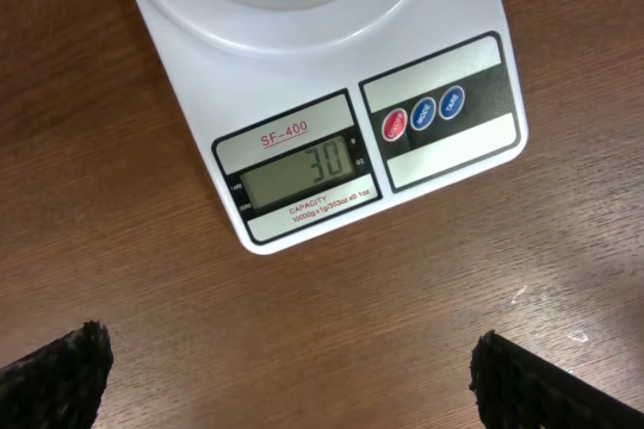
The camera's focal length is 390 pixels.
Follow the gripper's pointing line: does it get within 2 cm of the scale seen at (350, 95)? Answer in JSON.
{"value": false}
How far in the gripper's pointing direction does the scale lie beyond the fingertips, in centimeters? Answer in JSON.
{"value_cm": 11.4}
